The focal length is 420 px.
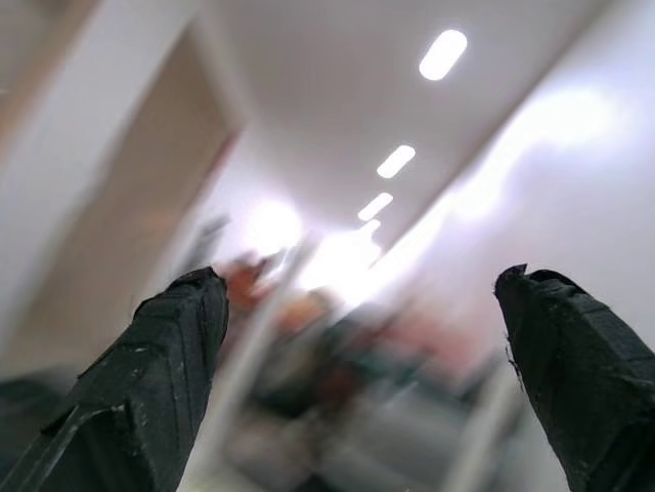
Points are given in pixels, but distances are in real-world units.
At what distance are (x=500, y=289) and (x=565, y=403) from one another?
0.108ft

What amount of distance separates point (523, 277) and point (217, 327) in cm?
6.9

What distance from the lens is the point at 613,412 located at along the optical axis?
6.2cm

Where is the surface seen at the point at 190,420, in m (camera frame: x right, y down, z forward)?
(-0.026, 0.033, 0.076)

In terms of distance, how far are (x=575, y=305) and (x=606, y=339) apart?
0.010m

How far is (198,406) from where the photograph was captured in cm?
8.0

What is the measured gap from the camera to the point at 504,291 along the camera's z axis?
0.328 ft

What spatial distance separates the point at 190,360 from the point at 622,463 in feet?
0.237

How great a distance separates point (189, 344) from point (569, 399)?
6.9cm

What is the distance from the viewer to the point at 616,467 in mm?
63

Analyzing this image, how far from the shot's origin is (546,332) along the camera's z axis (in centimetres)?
8.0

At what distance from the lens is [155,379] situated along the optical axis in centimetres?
6.5

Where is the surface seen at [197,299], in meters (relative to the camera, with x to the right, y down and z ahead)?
(-0.027, 0.012, 0.084)

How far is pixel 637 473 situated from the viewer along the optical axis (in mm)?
64

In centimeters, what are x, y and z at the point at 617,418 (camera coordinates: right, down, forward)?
(4.2, 2.6, 6.1)

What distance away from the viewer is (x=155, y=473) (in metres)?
0.064

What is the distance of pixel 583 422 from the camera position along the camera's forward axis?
6.8 cm
